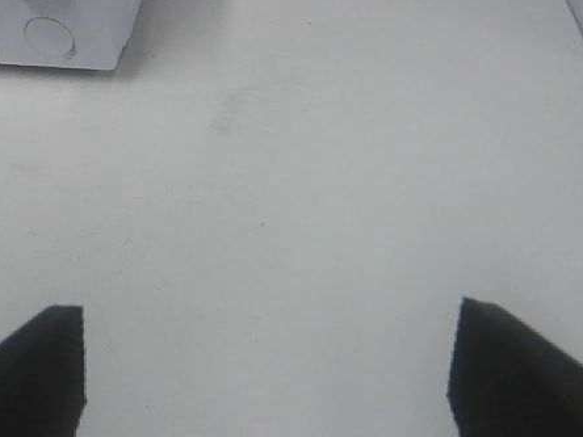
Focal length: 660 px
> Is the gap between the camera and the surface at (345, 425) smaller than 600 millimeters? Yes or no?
yes
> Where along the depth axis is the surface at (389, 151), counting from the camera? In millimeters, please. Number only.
492
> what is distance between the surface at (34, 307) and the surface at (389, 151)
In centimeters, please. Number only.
26.8
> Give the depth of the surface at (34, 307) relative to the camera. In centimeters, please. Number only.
39.4
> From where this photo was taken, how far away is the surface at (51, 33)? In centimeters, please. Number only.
47.9
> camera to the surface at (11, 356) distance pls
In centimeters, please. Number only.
9.5
